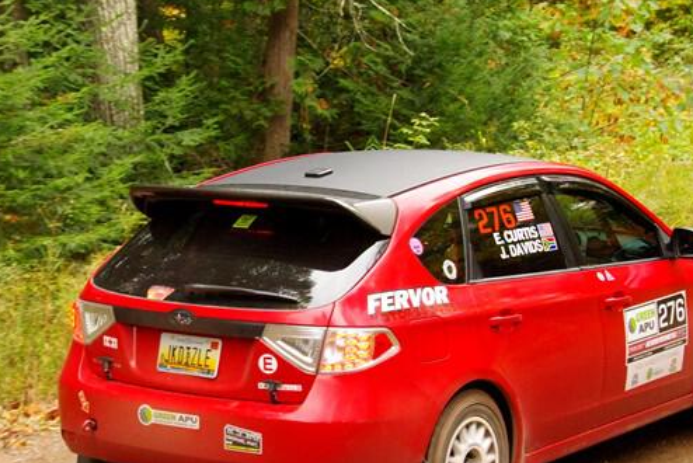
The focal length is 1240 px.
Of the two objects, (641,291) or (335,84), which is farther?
(335,84)

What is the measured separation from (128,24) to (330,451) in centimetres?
911

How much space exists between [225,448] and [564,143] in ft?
43.9

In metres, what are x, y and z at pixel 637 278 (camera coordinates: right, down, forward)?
(1.60, 0.26, 6.94)

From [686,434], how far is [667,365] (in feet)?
2.67

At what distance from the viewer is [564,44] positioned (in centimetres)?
2177

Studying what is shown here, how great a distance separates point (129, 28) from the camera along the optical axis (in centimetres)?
1347

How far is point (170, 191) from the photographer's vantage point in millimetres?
5935

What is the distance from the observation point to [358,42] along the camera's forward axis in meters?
16.9

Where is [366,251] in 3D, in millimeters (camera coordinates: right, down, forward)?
(89, 91, 5523)

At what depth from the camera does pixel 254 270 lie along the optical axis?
219 inches

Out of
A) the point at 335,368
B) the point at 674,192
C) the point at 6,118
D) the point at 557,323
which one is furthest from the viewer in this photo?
the point at 674,192

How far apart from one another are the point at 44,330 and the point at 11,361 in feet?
1.36

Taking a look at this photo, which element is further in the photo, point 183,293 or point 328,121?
point 328,121

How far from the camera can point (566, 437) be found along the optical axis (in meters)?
6.44

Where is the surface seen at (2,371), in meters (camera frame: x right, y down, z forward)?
(-2.41, 0.98, 8.47)

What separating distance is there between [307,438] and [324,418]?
112mm

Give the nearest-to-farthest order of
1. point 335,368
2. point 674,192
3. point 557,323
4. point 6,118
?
point 335,368 < point 557,323 < point 6,118 < point 674,192

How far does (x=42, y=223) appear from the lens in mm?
11187

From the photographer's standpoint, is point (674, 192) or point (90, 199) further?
point (674, 192)

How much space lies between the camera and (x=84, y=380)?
587 centimetres

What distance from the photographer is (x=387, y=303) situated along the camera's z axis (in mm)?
5427

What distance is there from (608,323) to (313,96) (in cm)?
1077
